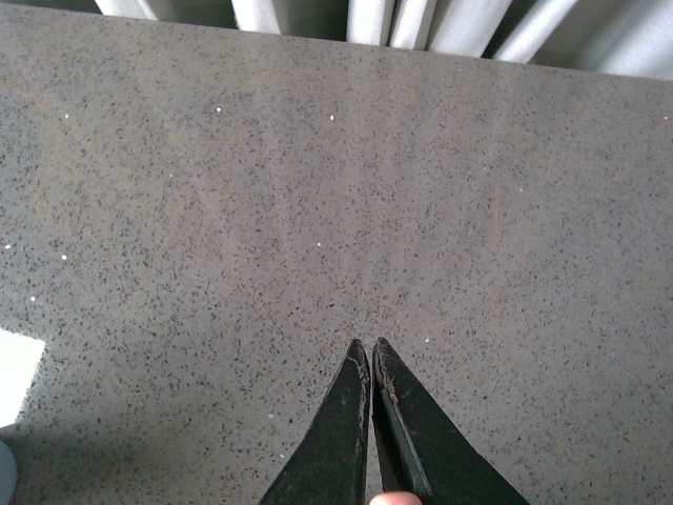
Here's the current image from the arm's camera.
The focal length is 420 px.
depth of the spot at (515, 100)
Approx. 13.6 inches
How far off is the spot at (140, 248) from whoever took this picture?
Approx. 11.4 inches
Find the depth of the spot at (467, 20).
Approx. 13.0 inches
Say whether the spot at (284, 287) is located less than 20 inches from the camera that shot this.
Yes
